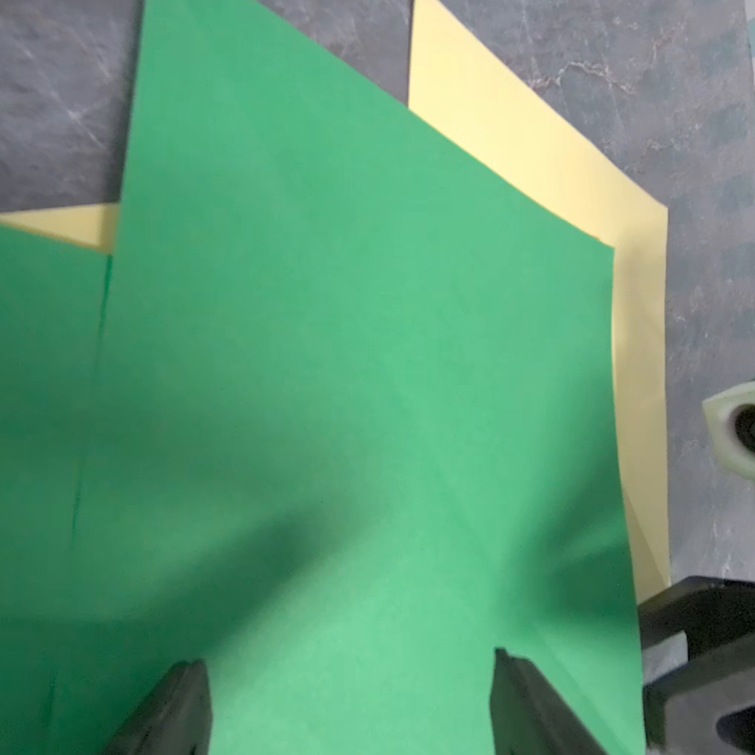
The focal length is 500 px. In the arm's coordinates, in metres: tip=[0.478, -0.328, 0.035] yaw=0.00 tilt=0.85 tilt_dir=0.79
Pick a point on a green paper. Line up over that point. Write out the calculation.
Green paper: at (354, 385)
Going straight down, the gripper lands at: (291, 667)
Gap right in the image ≈ 0.017 m
Gap up in the image ≈ 0.060 m
Image right, in the arm's axes = (cos(yaw), sin(yaw)) = (cos(0.00), sin(0.00)) = (1.000, 0.000)
Image up, in the arm's axes = (-sin(yaw), cos(yaw)) = (0.000, 1.000)
Move = gap right × image right + gap up × image up = 0.017 × (1.000, 0.000) + 0.060 × (0.000, 1.000) = (0.017, 0.060) m
New position = tip + move = (0.478, -0.328) + (0.017, 0.060) = (0.495, -0.268) m
Distance to move = √(0.017² + 0.060²) = 0.062 m
Lined up before moving (within 0.02 m)? 0.062 ≥ 0.02, so no
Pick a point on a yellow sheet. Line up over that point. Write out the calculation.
Yellow sheet: at (468, 95)
Going straight down, the gripper lands at: (291, 667)
Gap right in the image ≈ 0.064 m
Gap up in the image ≈ 0.152 m
Image right, in the arm's axes = (cos(yaw), sin(yaw)) = (cos(0.00), sin(0.00)) = (1.000, 0.000)
Image up, in the arm's axes = (-sin(yaw), cos(yaw)) = (0.000, 1.000)
Move = gap right × image right + gap up × image up = 0.064 × (1.000, 0.000) + 0.152 × (0.000, 1.000) = (0.064, 0.152) m
New position = tip + move = (0.478, -0.328) + (0.064, 0.152) = (0.542, -0.176) m
Distance to move = √(0.064² + 0.152²) = 0.165 m
Lined up before moving (within 0.02 m)? 0.165 ≥ 0.02, so no
